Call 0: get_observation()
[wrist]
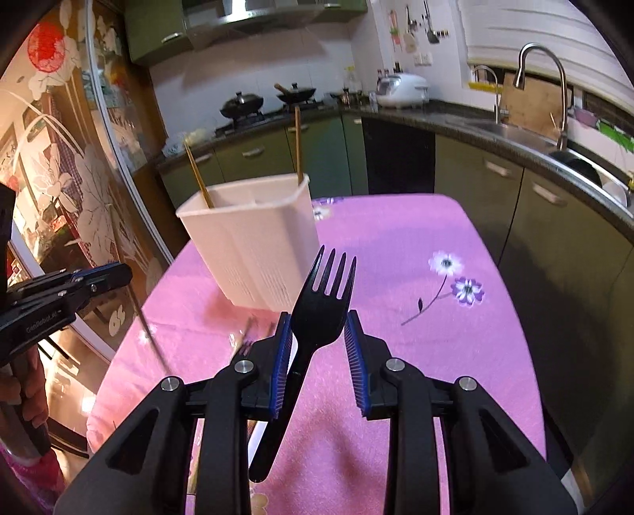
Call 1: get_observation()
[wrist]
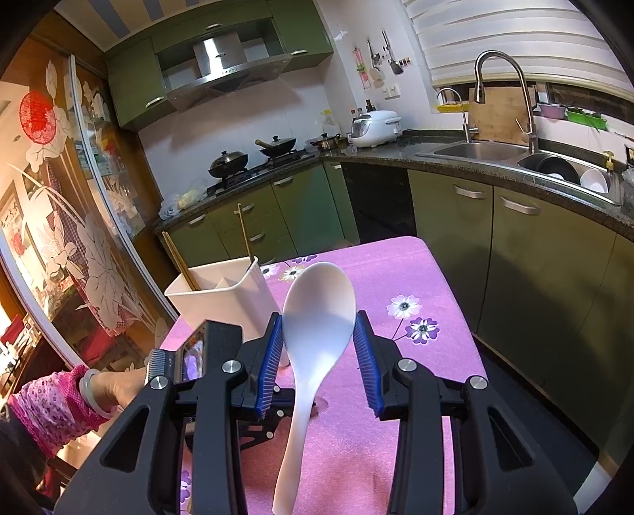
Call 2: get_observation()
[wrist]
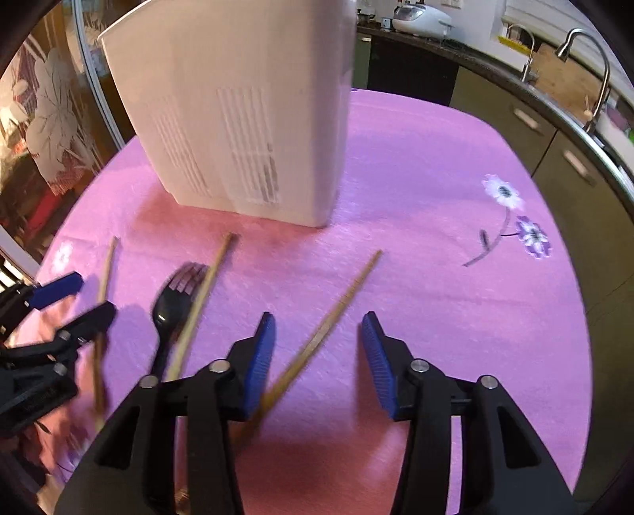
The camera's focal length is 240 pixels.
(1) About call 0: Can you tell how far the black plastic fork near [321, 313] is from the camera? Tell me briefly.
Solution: Looks like 124 millimetres.
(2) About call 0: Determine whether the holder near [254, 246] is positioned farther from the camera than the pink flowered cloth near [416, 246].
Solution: No
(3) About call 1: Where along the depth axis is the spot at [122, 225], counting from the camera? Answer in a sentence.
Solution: I'd estimate 1008 millimetres.
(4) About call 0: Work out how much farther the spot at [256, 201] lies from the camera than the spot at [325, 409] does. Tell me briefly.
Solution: Around 61 millimetres, I think.
